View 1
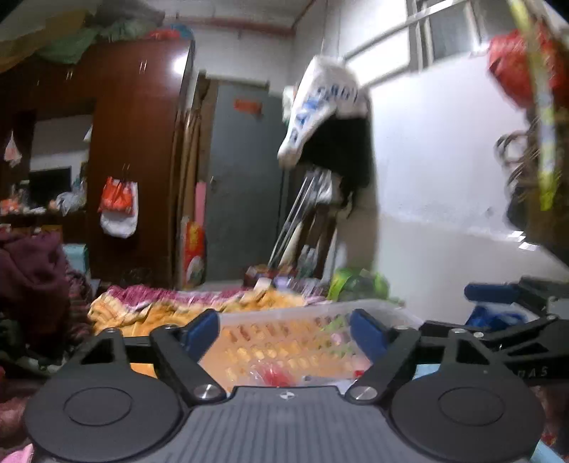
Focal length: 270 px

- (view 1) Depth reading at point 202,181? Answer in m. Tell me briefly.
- It's 2.41 metres away.
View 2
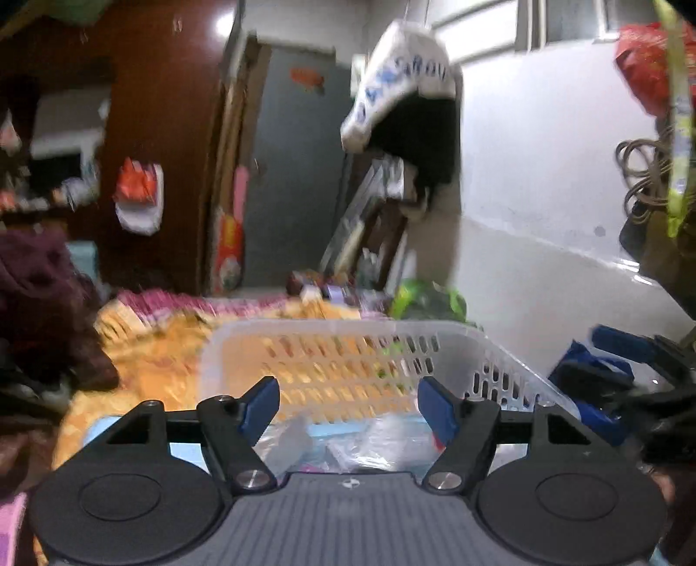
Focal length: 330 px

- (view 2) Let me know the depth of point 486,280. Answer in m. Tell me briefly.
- Around 1.04 metres.
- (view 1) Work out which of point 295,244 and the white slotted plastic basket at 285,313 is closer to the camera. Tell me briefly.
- The white slotted plastic basket at 285,313 is nearer the lens.
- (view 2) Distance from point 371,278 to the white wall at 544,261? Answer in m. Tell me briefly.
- I'd say 0.90 metres.
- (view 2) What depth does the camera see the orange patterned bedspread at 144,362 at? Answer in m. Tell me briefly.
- Somewhere near 0.72 metres.
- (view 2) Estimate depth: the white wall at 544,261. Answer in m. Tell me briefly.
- The camera is 0.80 metres from the white wall at 544,261.
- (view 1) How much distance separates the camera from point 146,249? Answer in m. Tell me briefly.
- It's 2.03 metres away.
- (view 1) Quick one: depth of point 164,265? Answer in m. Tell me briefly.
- About 2.12 metres from the camera.
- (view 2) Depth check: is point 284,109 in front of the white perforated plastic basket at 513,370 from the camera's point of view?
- Nope.
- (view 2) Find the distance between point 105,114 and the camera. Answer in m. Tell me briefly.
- Estimated at 1.45 metres.
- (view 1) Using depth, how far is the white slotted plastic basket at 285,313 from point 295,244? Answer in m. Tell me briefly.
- They're about 1.50 metres apart.
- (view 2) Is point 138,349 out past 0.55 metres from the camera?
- Yep.
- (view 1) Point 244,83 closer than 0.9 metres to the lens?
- Nope.
